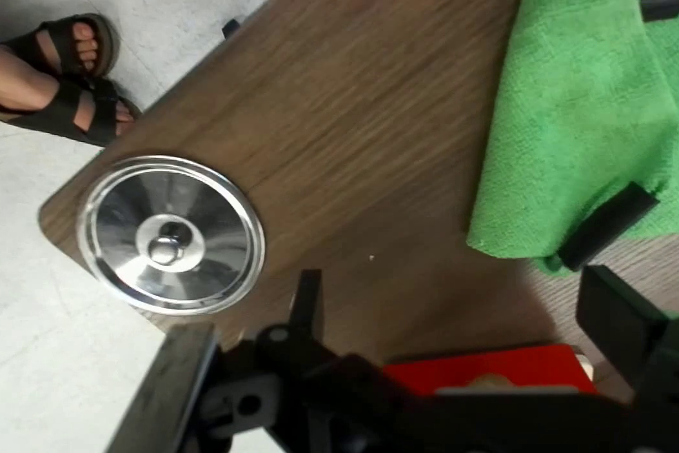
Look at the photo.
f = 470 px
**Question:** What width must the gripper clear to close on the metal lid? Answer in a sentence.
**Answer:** I'd say 0.096 meters.

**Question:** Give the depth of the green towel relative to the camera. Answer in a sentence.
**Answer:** It's about 0.203 meters away.

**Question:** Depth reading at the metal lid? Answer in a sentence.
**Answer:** The camera is 0.255 meters from the metal lid.

